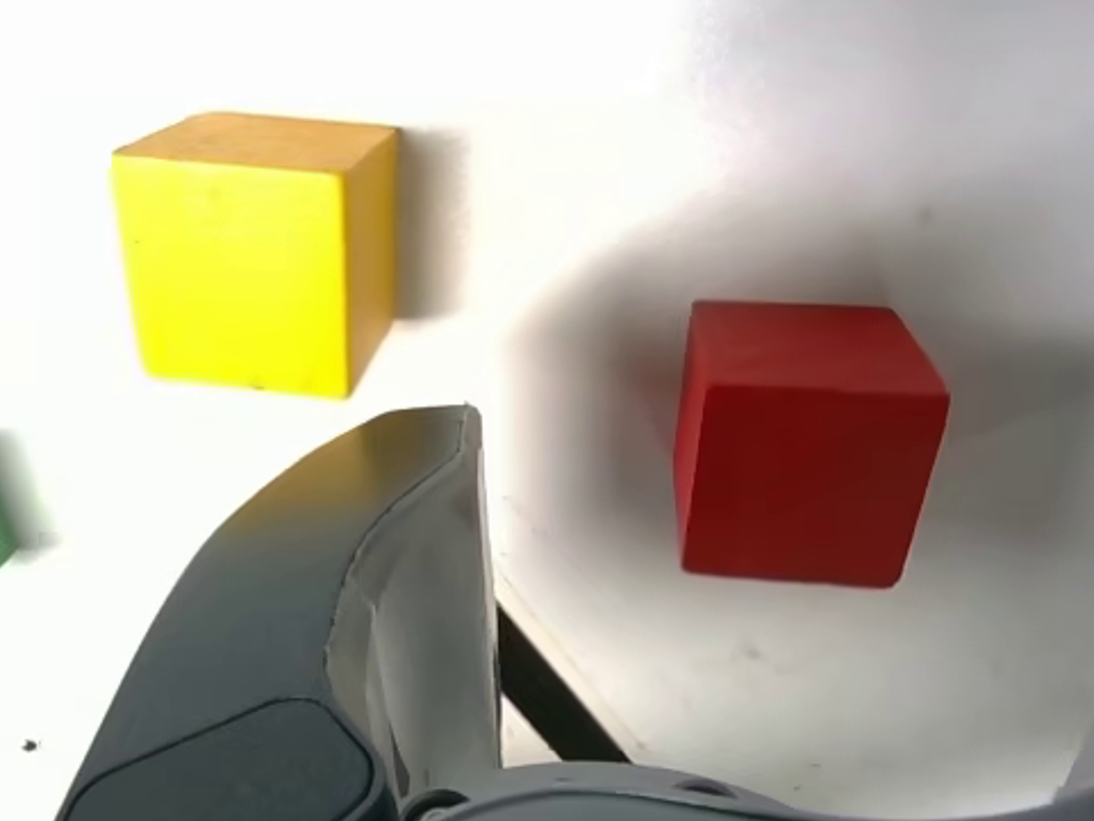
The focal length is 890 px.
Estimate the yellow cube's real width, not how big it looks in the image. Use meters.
0.051 m

